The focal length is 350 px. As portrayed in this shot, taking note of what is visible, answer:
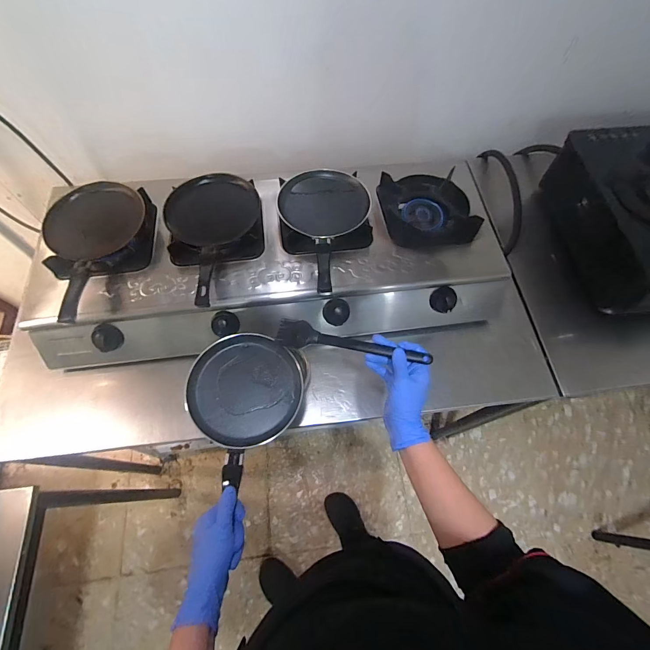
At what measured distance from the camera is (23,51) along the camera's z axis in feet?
2.37

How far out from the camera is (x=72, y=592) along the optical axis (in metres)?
1.15

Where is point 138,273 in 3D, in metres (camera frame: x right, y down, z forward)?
(-0.347, -0.096, 0.657)

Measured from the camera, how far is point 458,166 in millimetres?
990

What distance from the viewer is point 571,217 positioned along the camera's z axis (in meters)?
0.81

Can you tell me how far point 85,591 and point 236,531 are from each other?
3.727 ft

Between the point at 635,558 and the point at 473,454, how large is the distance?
26.39 inches

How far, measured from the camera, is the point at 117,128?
2.885 ft

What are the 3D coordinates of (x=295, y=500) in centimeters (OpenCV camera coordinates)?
(-10.9, 64.5, 129.5)

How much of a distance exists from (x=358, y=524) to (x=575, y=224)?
1.11 m

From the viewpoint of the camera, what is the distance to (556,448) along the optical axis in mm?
1430

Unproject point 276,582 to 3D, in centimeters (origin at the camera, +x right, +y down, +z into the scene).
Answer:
(-16.1, 85.8, 117.5)

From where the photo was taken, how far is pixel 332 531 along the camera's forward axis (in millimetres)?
1259

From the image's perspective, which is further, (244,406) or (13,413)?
(13,413)

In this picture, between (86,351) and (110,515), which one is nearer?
(86,351)

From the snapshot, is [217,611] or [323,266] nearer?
[217,611]

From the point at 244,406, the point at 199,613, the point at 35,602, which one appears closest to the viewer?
the point at 199,613

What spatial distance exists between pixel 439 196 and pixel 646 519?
1582 millimetres

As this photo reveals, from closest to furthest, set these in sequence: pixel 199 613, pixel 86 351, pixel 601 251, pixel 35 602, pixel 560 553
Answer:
1. pixel 199 613
2. pixel 86 351
3. pixel 601 251
4. pixel 35 602
5. pixel 560 553

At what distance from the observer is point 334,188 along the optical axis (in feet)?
2.33

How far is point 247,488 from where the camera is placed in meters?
1.29

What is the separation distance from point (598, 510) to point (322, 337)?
4.969 feet

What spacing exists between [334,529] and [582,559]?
0.90 metres
